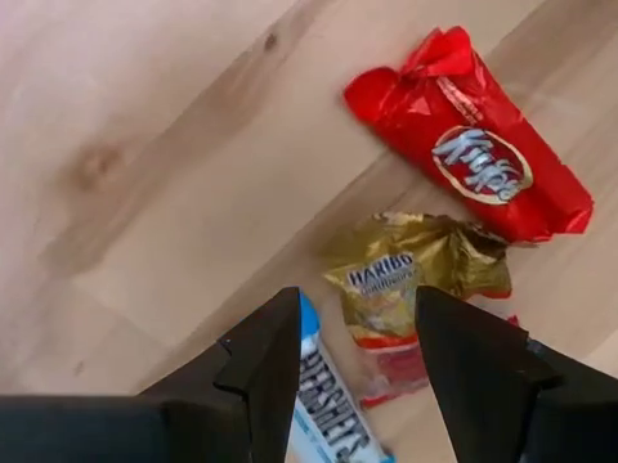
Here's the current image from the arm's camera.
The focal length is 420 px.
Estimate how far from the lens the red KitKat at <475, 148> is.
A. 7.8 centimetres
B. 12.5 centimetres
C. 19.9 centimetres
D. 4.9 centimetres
B
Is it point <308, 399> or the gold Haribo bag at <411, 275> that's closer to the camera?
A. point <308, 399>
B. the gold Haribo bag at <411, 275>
B
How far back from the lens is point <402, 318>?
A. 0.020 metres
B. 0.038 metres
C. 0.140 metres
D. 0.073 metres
C
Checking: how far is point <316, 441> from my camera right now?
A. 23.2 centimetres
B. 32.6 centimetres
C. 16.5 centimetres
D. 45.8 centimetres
C
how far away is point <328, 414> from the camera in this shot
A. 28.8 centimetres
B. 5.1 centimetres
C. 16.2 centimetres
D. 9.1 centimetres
C
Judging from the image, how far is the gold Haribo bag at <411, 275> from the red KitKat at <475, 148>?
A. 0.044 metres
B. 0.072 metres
A
